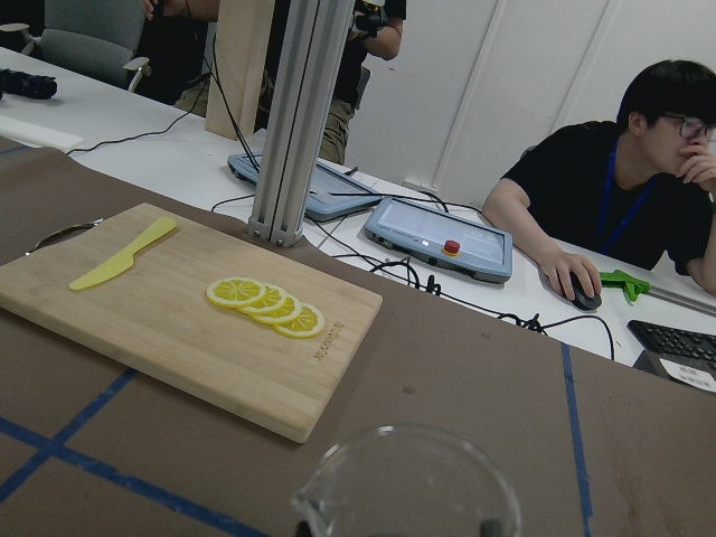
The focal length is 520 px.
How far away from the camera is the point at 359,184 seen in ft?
3.828

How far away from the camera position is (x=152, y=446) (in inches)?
14.91

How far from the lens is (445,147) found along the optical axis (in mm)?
2483

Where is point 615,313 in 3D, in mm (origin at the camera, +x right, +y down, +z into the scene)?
(501, 92, 1011)

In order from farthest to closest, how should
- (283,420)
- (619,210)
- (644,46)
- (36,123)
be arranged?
(644,46)
(619,210)
(36,123)
(283,420)

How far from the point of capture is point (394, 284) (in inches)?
26.55

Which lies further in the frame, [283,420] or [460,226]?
[460,226]

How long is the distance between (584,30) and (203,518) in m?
2.373

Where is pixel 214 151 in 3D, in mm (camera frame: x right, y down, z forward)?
(-340, -270, 1214)

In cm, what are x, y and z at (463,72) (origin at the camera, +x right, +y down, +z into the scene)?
(46.8, -87.3, 232.1)

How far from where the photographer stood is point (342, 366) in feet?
1.587

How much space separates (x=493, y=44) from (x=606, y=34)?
1.484 ft

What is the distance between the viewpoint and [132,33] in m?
2.369

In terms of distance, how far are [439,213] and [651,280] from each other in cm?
53.7

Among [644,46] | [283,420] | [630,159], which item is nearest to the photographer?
[283,420]

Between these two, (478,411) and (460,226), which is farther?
(460,226)

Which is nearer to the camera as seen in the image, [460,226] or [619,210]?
[460,226]

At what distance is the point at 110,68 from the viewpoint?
2.358 m

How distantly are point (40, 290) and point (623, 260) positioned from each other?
134.0 cm

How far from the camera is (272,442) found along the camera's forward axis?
41.0cm

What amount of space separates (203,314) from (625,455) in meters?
0.433

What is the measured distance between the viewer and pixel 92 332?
43.7 centimetres

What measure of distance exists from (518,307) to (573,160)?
574mm
